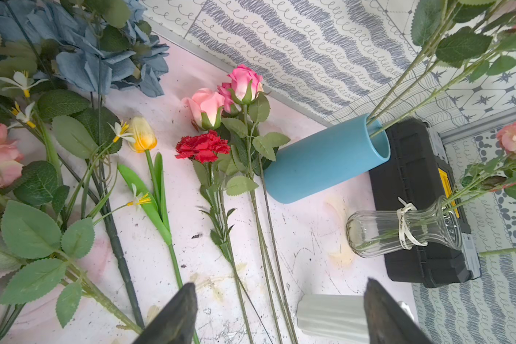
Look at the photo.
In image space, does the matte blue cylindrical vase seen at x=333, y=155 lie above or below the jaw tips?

Above

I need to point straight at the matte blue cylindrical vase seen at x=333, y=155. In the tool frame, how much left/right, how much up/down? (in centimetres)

7.7 right / 7.4 down

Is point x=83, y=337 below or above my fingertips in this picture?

Below

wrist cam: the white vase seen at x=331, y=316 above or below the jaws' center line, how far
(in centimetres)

28.7 down

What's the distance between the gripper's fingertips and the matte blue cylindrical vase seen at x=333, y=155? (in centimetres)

28.1

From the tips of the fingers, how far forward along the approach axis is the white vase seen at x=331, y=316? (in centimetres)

16.9

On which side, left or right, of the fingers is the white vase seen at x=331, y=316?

right

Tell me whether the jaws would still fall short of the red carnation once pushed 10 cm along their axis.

Yes

